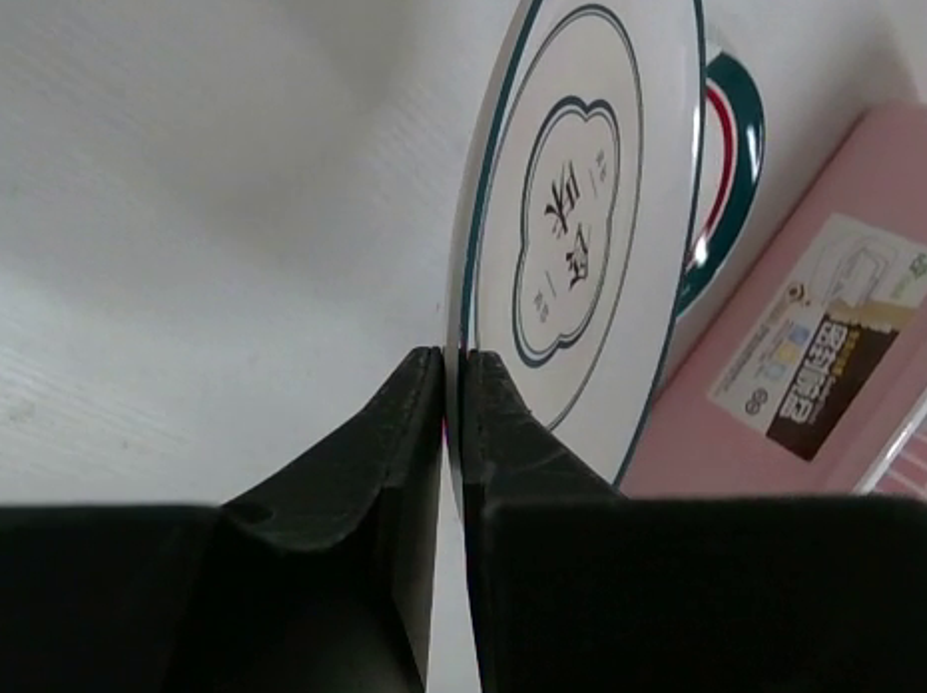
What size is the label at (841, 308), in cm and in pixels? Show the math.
True size: about 14.9 cm
Edges: (757, 430), (893, 234)
Size in pixels = sqrt((893 - 757)^2 + (430 - 234)^2) = 239 px
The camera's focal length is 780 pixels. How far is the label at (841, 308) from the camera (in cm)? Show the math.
Distance from the camera = focal length * true size / size in pixels = 780 * 14.9 / 239 = 48.6 cm
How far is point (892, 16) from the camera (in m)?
0.516
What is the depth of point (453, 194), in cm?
34.7
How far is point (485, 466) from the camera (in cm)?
8.7
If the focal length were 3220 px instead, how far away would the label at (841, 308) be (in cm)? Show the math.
Distance from the camera = focal length * true size / size in pixels = 3220 * 14.9 / 239 = 200.7 cm
